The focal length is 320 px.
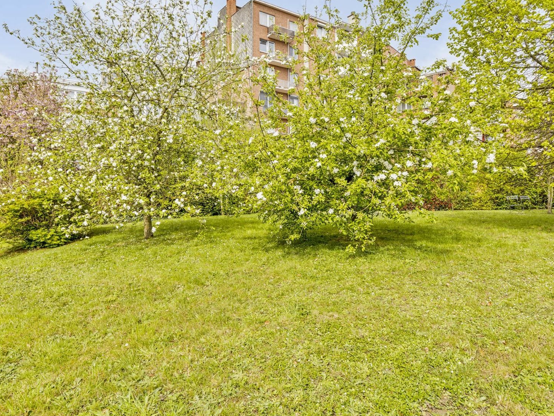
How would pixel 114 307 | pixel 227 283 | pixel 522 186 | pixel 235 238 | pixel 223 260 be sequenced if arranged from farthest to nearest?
1. pixel 522 186
2. pixel 235 238
3. pixel 223 260
4. pixel 227 283
5. pixel 114 307

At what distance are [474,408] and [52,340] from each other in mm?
5366

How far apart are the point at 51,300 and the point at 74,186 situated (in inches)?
191

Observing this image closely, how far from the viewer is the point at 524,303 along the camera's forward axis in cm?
549

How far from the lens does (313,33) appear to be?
10.9 meters

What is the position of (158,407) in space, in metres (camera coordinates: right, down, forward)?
(-1.22, 2.04, 3.35)

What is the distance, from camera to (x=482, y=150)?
306 inches

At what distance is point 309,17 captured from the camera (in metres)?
9.76

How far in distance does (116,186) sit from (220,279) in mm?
4817

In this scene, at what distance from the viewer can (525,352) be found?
162 inches

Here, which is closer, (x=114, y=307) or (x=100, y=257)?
(x=114, y=307)

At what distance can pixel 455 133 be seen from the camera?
807 cm

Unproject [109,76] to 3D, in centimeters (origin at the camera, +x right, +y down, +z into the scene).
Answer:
(-581, -460, 1074)

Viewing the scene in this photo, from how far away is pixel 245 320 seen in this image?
5195 millimetres

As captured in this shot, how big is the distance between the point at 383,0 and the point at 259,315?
9.24m

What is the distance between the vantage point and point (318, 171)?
8.16m

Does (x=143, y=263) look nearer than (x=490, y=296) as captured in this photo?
No

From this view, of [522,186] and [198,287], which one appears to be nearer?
[198,287]

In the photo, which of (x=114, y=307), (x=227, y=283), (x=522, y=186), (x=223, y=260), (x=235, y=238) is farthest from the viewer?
(x=522, y=186)

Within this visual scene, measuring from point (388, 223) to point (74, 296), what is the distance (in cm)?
1067

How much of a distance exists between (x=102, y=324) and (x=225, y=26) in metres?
15.0

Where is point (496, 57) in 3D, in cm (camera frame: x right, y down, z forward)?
(800, -551, 1141)

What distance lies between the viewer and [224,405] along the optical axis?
11.1 ft
